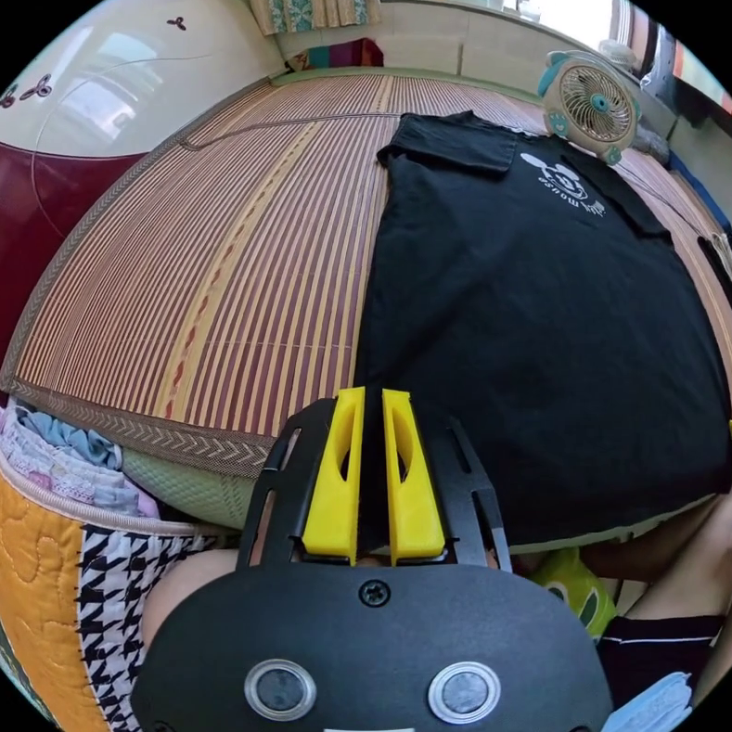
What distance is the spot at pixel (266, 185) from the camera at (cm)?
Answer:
39.2 centimetres.
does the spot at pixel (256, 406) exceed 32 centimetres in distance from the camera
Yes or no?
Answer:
No
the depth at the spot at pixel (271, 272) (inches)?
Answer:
Roughly 11.7 inches from the viewpoint.
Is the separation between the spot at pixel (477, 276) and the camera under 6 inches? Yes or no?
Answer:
No
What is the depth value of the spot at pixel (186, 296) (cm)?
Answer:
About 29.6 centimetres from the camera.
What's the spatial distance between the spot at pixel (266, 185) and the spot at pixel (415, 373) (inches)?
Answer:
It comes to 17.0 inches.
